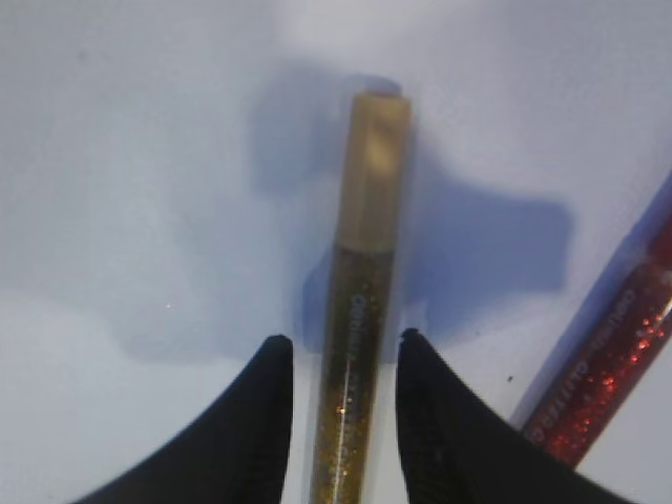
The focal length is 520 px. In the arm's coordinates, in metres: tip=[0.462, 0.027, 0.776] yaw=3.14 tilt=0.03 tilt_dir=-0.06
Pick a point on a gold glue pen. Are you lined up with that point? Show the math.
Gold glue pen: at (362, 305)
Where the gripper would land: (346, 365)
Offset right in the picture: about 0.004 m
Offset up in the picture: about 0.016 m
Picture right, in the arm's axes = (cos(yaw), sin(yaw)) = (cos(3.14), sin(3.14)) = (-1.000, 0.002)
Picture up, in the arm's axes = (-sin(yaw), cos(yaw)) = (-0.002, -1.000)
Move = offset right * picture right + offset up * picture up = 0.004 * (-1.000, 0.002) + 0.016 * (-0.002, -1.000) = (-0.004, -0.016) m
Goal = tip + move = (0.462, 0.027) + (-0.004, -0.016) = (0.458, 0.011) m
Distance to move = sqrt((-0.004)^2 + (-0.016)^2) = 0.016 m
Lined up (within 0.02 m)? 0.016 < 0.02, so yes
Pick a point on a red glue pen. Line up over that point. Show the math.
Red glue pen: at (614, 348)
Where the gripper would land: (346, 365)
Offset right in the picture: about 0.062 m
Offset up in the picture: about 0.006 m
Picture right, in the arm's axes = (cos(yaw), sin(yaw)) = (cos(3.14), sin(3.14)) = (-1.000, 0.002)
Picture up, in the arm's axes = (-sin(yaw), cos(yaw)) = (-0.002, -1.000)
Move = offset right * picture right + offset up * picture up = 0.062 * (-1.000, 0.002) + 0.006 * (-0.002, -1.000) = (-0.062, -0.006) m
Goal = tip + move = (0.462, 0.027) + (-0.062, -0.006) = (0.400, 0.021) m
Distance to move = sqrt((-0.062)^2 + (-0.006)^2) = 0.062 m
Lined up before the move (within 0.02 m)? 0.062 >= 0.02, so no
